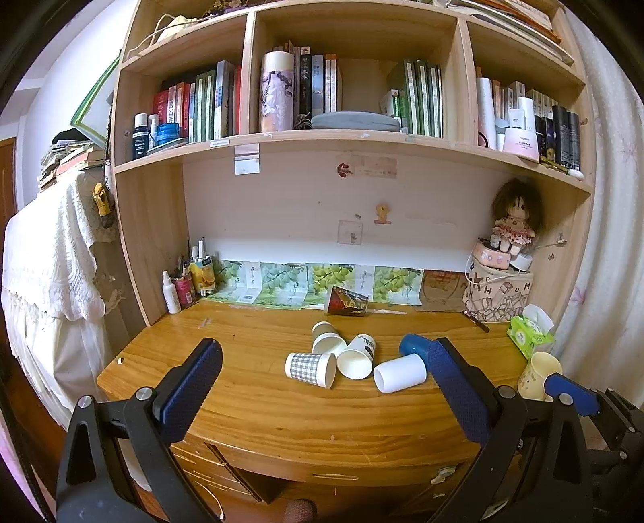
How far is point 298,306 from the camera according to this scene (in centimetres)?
71.5

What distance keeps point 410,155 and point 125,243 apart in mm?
786

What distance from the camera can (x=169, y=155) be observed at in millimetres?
380

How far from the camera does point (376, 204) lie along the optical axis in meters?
0.662

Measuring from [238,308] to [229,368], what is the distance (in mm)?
251

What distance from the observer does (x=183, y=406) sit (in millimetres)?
69

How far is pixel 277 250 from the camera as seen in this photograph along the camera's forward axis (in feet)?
2.469

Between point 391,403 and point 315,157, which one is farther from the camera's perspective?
point 315,157

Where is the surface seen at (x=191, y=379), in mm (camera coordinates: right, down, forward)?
(-49, 41, 77)

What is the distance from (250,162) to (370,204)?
36.9 centimetres

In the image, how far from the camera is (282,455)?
0.301 meters

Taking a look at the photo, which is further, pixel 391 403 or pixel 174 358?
pixel 174 358

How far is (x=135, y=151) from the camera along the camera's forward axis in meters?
0.434

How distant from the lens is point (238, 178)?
26.60 inches

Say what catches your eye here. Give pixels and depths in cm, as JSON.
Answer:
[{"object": "checked paper cup", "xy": [310, 369], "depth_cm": 42.0}, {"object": "wooden desk", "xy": [258, 406], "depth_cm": 38.9}, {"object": "dark red cup", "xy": [346, 302], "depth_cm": 63.7}, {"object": "blue plastic cup", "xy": [411, 345], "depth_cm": 47.2}, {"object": "plain white cup", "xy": [399, 375], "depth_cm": 40.6}, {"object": "brown paper cup", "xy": [327, 337], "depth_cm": 48.7}]

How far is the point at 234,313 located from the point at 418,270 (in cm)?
56.3

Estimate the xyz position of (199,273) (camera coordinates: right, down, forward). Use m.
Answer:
(-0.385, 0.012, 0.710)

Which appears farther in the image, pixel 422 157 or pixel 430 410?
pixel 422 157
